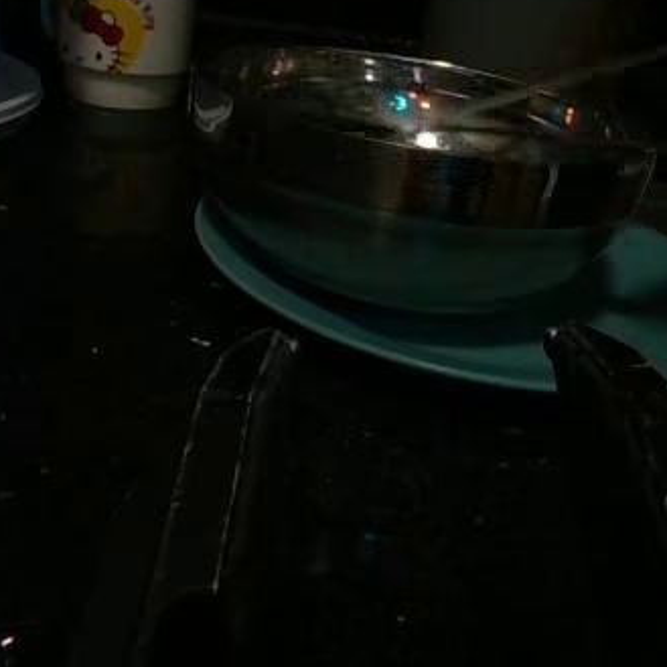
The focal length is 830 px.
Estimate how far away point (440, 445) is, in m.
0.236
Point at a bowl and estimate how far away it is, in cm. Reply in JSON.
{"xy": [345, 163], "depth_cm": 24.9}
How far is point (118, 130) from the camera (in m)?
0.462
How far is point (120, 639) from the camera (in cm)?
6.4
